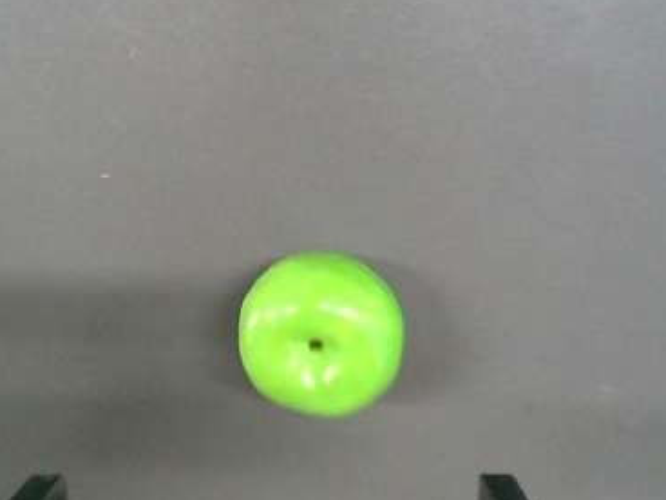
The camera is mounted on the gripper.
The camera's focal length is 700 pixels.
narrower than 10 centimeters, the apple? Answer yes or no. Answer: Yes
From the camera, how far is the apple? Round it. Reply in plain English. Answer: I'd say 31 centimeters.
